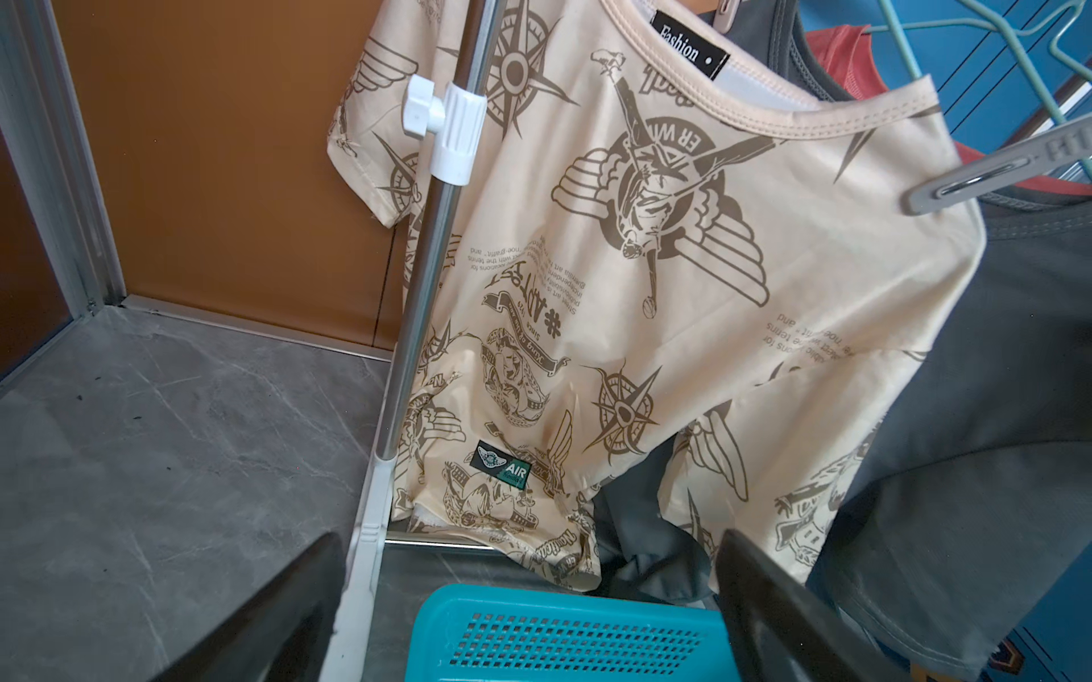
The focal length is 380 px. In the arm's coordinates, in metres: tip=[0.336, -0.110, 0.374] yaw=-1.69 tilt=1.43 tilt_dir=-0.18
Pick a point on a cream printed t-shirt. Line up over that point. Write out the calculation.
Cream printed t-shirt: at (650, 307)
Spot straight below the gripper: below the image
Gap right in the image: about 0.101 m
Gap up in the image: about 0.196 m
Image right, in the arm's axes = (cos(yaw), sin(yaw)) = (cos(-1.69), sin(-1.69)) = (-0.119, -0.993)
Image up, in the arm's axes = (-sin(yaw), cos(yaw)) = (0.993, -0.119)
Move = gap right * image right + gap up * image up = 0.101 * (-0.119, -0.993) + 0.196 * (0.993, -0.119) = (0.183, -0.124) m
Goal = tip + move = (0.336, -0.110) + (0.183, -0.124) = (0.519, -0.234) m
Length of the move = sqrt(0.183^2 + (-0.124)^2) = 0.221 m
Already lined up (within 0.02 m)? 0.221 >= 0.02, so no
